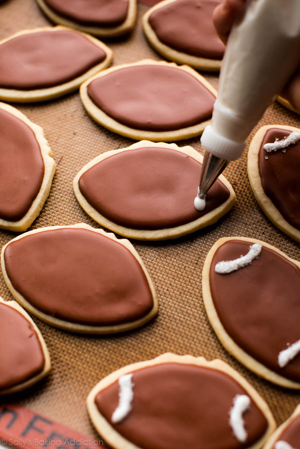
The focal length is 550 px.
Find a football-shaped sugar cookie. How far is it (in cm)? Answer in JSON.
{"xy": [149, 191], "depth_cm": 31.0}
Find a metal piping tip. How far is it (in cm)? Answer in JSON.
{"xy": [208, 177], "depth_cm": 28.7}
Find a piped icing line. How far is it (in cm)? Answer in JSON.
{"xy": [123, 398], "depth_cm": 26.8}
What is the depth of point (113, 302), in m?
0.286
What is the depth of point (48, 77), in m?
0.349
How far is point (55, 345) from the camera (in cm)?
28.8
